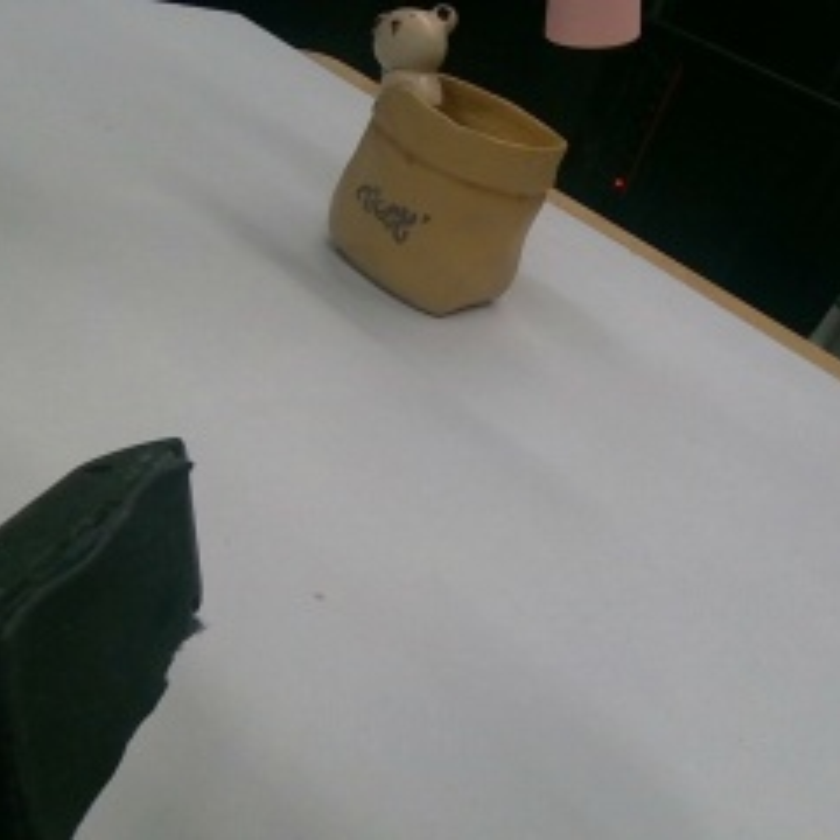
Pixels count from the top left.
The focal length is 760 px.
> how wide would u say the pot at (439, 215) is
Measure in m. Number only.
0.075
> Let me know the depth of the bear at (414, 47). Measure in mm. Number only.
281
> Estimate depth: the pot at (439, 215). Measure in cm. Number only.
29.3
